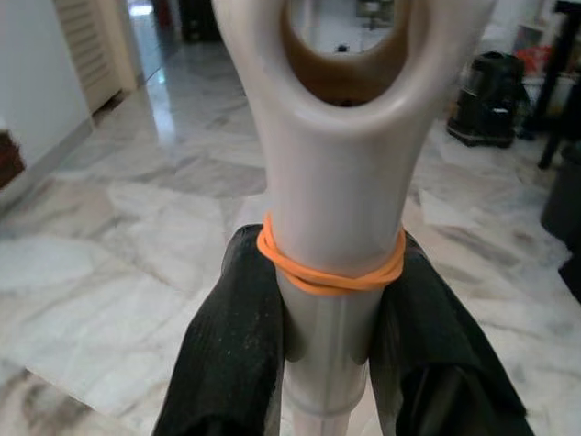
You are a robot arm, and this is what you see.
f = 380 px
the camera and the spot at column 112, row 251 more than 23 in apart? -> yes
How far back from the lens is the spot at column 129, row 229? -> 130.1 cm
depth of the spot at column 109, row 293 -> 106.4 cm
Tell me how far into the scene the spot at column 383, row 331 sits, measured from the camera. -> 7.5 cm
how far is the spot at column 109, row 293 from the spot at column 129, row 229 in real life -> 29.6 cm
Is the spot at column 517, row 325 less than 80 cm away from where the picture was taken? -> no
